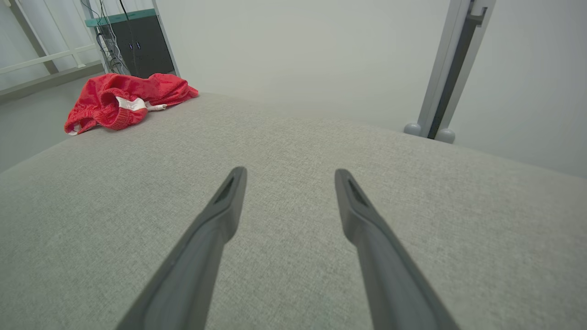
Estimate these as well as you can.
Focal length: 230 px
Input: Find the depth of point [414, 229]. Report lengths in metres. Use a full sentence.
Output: Point [414, 229] lies at roughly 0.184 m from the camera.
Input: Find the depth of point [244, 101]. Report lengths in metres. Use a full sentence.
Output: Point [244, 101] lies at roughly 0.481 m from the camera.
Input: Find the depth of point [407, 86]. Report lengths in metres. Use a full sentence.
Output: Point [407, 86] lies at roughly 0.538 m from the camera.
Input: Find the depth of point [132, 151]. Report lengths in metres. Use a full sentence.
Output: Point [132, 151] lies at roughly 0.318 m from the camera.
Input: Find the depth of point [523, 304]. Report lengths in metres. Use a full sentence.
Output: Point [523, 304] lies at roughly 0.133 m from the camera.
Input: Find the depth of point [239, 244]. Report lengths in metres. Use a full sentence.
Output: Point [239, 244] lies at roughly 0.184 m from the camera.
